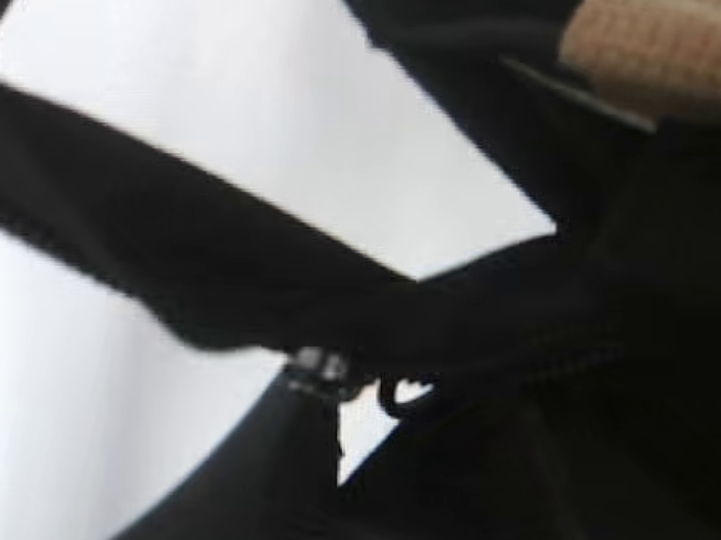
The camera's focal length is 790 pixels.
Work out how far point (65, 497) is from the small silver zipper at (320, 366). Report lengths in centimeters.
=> Approx. 41.3 cm.
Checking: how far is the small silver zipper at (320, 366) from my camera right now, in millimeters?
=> Approx. 104 mm.
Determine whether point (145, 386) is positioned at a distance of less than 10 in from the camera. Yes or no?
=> No.
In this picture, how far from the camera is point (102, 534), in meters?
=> Approx. 0.456 m.
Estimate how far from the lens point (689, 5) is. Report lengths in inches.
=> Approx. 3.6 in.
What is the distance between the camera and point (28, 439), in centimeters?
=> Approx. 47.8 cm.
